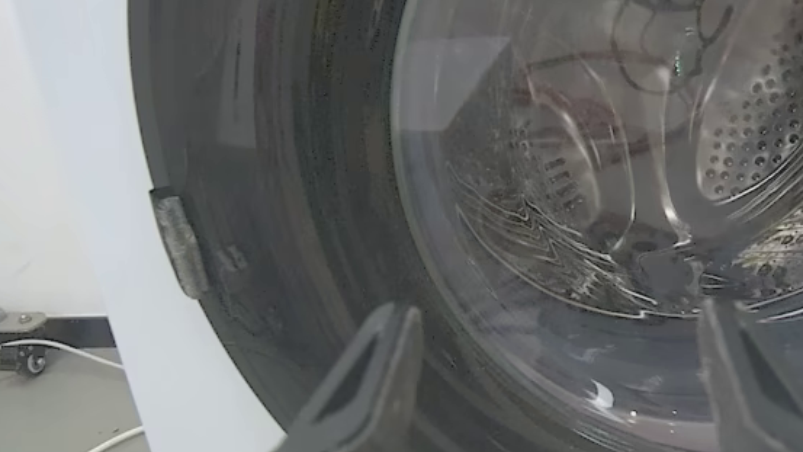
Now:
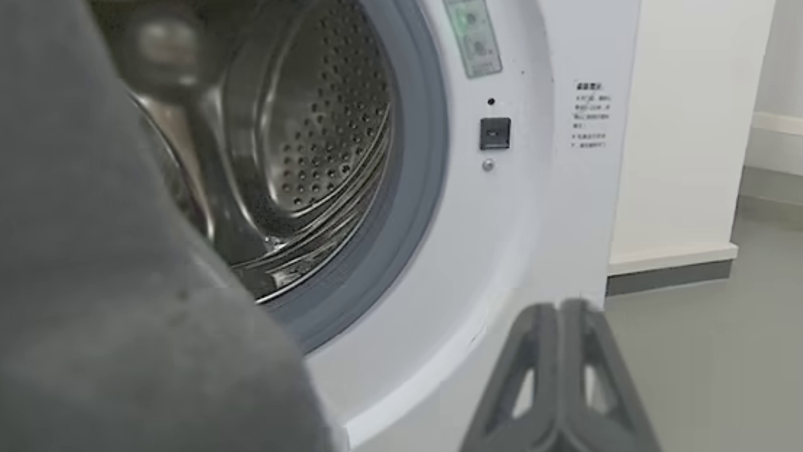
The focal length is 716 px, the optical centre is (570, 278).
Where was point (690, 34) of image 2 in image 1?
out of view
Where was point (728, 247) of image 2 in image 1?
out of view
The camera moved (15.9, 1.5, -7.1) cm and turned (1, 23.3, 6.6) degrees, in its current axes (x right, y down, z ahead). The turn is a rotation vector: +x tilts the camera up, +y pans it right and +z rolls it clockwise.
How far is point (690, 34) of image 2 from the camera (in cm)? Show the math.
Same point in image 1: out of view, so can't triangulate
Depth ≈ 121.1 cm
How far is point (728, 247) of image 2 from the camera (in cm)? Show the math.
Same point in image 1: out of view, so can't triangulate
Depth ≈ 145.9 cm
